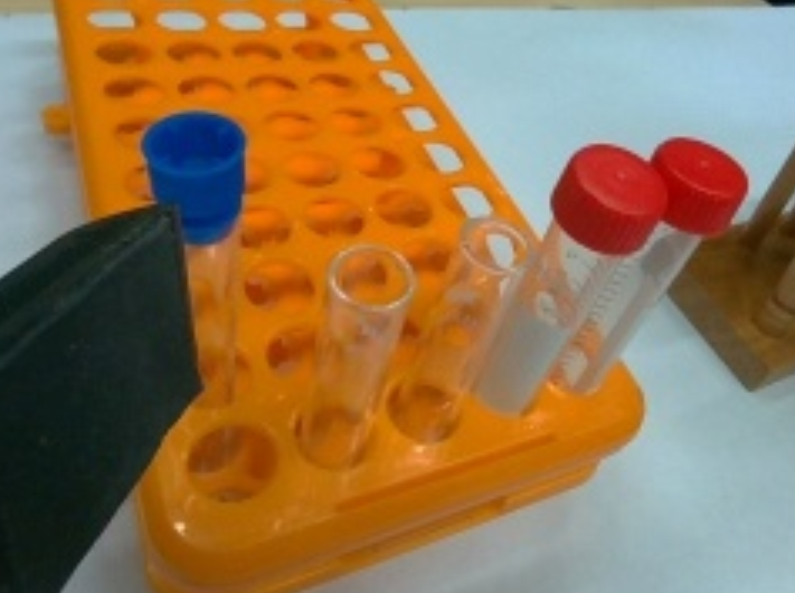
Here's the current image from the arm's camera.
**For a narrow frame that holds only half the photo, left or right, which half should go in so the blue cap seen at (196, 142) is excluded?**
right

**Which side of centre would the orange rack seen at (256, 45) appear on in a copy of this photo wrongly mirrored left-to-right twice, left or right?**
left

